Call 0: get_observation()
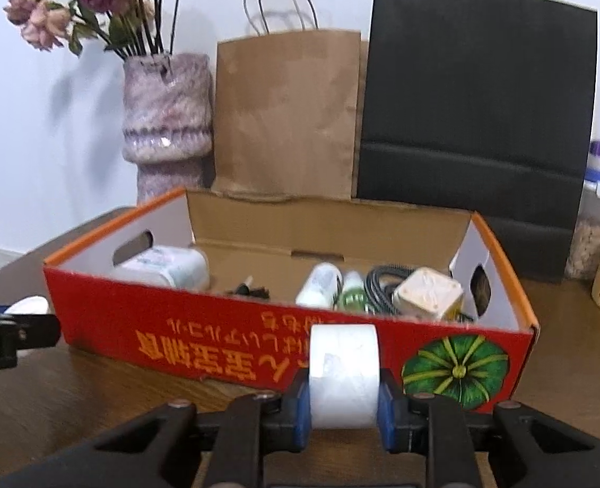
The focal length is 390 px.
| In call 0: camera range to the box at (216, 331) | 22.2 centimeters |
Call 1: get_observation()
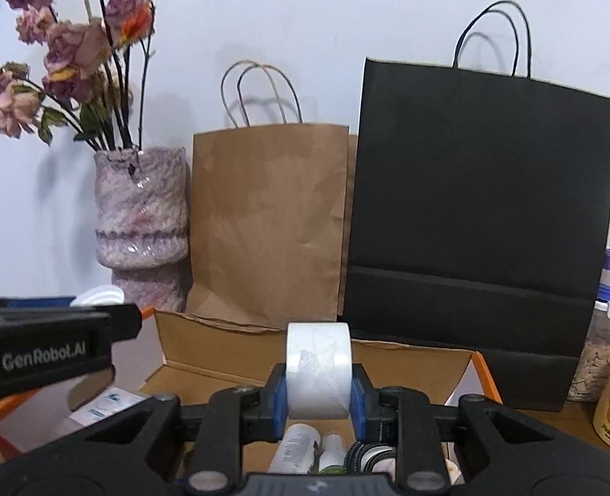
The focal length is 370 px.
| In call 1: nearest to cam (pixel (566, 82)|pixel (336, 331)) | pixel (336, 331) |
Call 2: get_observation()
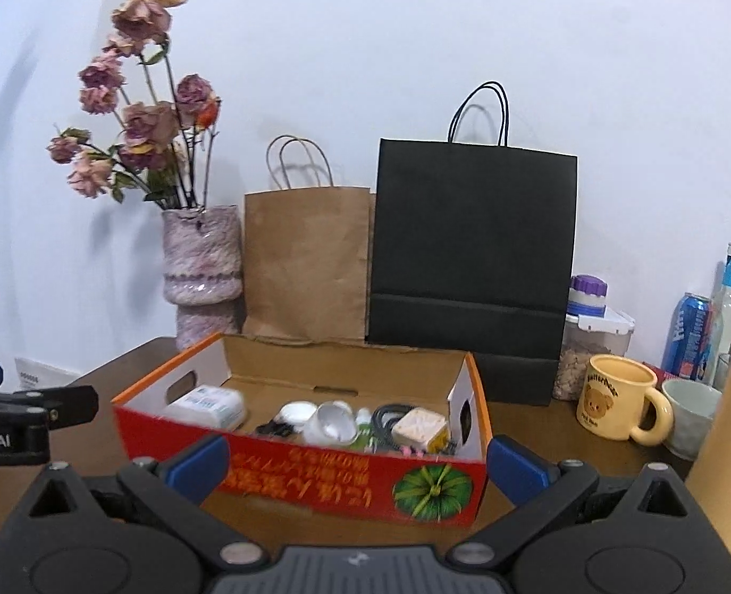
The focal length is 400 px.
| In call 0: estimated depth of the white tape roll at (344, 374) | 12.5 centimeters |
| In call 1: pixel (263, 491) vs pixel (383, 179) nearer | pixel (263, 491) |
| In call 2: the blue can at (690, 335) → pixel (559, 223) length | 32.0 centimeters |
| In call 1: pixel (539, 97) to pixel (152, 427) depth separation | 20.1 centimeters |
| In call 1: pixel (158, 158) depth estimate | 41.4 centimeters |
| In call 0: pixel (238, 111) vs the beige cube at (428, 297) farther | pixel (238, 111) |
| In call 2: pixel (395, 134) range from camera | 57.3 centimeters |
